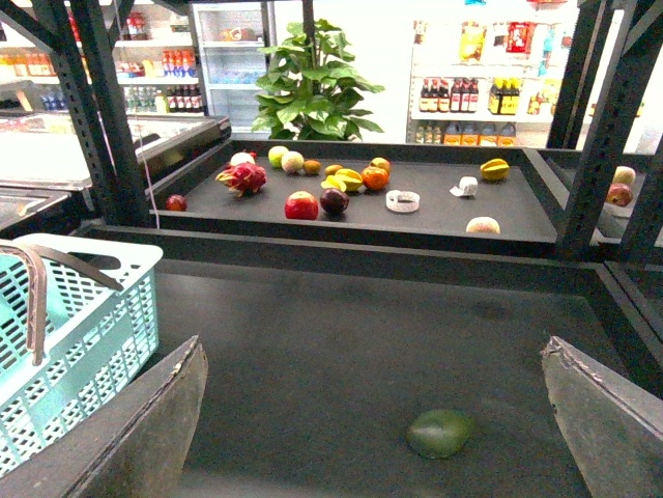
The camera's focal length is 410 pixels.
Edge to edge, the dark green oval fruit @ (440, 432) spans 2.6 inches.
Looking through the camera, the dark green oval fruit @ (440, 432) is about 20.9 inches away.
